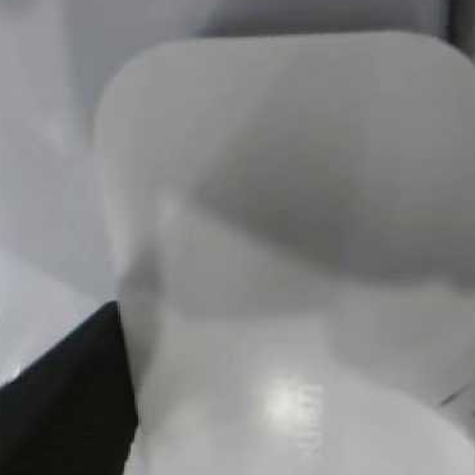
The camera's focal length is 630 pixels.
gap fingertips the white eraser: 2.1 cm
